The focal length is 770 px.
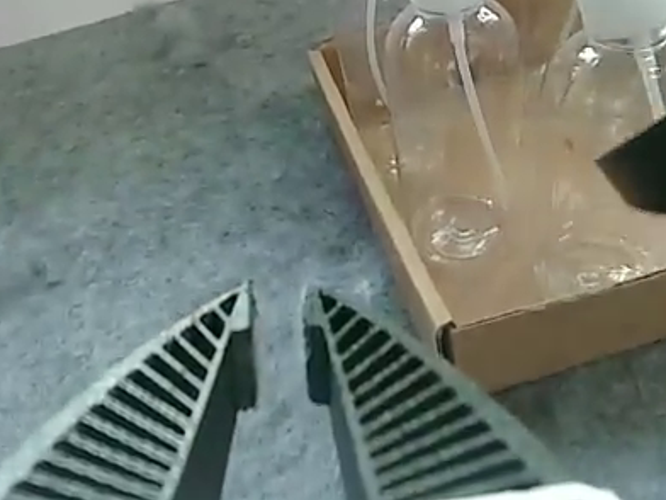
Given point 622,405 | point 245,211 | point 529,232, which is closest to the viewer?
point 622,405

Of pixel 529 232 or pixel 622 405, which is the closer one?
pixel 622 405

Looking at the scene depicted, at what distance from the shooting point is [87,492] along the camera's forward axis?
87 mm

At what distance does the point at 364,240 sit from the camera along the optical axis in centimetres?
29.5

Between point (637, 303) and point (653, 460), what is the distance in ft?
0.142

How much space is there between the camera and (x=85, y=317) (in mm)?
292

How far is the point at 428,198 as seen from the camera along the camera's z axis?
0.302 meters

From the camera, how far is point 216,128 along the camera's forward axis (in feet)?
1.170

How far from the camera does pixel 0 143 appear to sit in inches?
14.84

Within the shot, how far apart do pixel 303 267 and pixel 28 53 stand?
248mm

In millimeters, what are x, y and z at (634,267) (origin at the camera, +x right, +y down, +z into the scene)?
(102, 6, 267)

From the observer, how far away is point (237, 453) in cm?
24.4

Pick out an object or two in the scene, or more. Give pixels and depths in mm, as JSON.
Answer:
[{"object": "cardboard box", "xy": [566, 327], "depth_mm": 228}]

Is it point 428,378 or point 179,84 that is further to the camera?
point 179,84

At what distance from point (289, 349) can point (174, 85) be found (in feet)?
0.591

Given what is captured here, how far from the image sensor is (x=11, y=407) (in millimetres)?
270

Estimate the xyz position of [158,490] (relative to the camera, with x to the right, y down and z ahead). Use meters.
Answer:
(-0.020, 0.027, 0.088)

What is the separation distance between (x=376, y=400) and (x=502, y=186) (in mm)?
214
